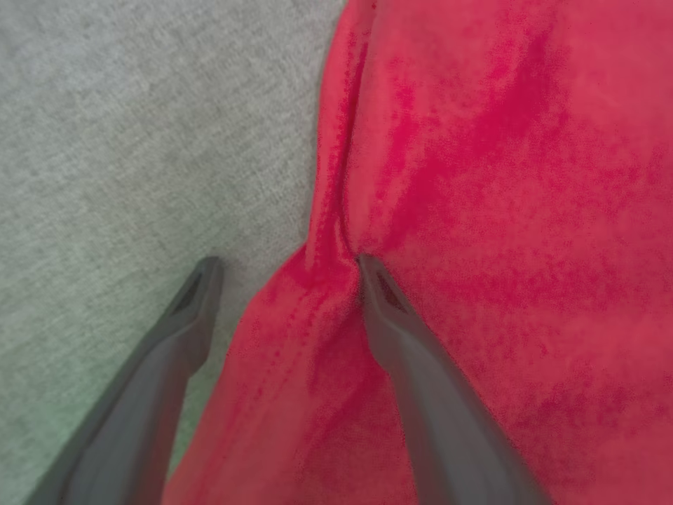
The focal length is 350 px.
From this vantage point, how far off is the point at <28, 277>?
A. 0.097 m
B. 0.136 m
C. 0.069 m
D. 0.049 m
C
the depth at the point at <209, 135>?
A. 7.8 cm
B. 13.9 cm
A
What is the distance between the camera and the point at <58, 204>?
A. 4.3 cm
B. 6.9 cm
B
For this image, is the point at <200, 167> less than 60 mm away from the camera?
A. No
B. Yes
A
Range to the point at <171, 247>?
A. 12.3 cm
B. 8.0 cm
B
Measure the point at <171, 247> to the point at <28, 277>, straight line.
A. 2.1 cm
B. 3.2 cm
B
